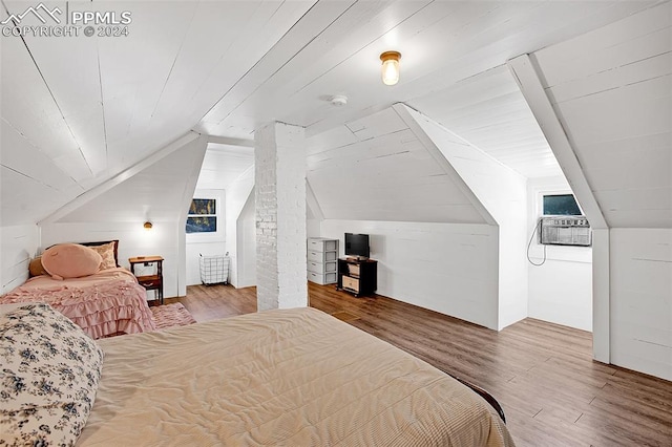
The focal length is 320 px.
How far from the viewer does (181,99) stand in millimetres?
1646

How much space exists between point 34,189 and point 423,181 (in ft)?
11.0

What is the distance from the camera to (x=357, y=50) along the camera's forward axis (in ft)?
5.81

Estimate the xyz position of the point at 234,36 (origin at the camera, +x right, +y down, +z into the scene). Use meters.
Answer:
(-0.38, -0.70, 1.21)

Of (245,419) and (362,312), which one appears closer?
(245,419)

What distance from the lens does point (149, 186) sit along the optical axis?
14.1ft

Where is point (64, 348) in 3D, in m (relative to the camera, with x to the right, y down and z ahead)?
(-0.98, 0.45, 1.17)

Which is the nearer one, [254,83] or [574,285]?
[254,83]

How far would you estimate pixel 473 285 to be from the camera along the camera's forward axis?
4.01m

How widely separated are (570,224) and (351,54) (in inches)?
140

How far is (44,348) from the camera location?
108cm

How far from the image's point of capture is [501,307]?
149 inches

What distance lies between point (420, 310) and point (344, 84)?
3.35 meters

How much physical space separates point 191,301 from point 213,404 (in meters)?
4.28

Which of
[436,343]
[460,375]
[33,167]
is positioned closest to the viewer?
[33,167]

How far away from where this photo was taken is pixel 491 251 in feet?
12.6

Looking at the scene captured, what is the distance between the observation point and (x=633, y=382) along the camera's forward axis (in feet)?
8.60

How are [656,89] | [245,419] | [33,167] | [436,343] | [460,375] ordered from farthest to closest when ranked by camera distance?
[436,343] > [460,375] > [656,89] > [33,167] > [245,419]

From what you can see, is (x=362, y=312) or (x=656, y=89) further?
(x=362, y=312)

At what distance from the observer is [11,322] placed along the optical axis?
1092 mm

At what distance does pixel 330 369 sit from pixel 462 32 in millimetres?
1726

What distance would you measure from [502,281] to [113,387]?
380cm

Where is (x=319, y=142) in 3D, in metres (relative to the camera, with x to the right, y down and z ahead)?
(-0.21, -1.04, 4.16)
